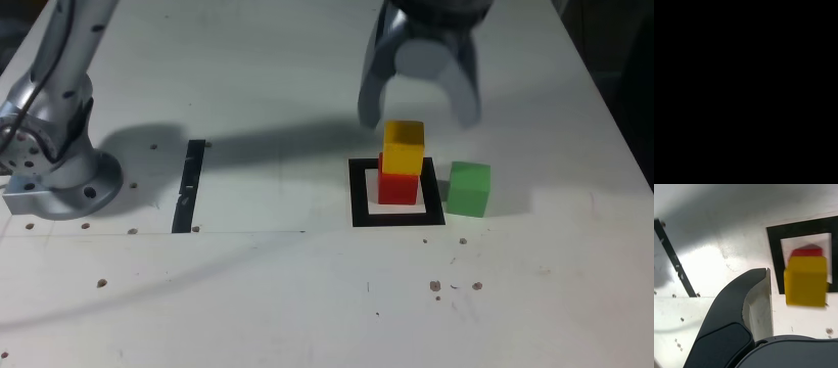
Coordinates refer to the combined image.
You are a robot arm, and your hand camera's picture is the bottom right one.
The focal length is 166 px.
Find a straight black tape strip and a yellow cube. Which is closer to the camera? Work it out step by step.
Straight black tape strip: pixel (673, 258), depth: about 29.0 cm
Yellow cube: pixel (806, 281), depth: about 16.2 cm
Depths: 16.2 < 29.0
Closer: yellow cube
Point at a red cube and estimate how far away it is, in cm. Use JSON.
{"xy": [806, 251], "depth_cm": 21.3}
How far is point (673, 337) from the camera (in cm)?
43.1
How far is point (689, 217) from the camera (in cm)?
24.2
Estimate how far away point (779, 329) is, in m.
0.309
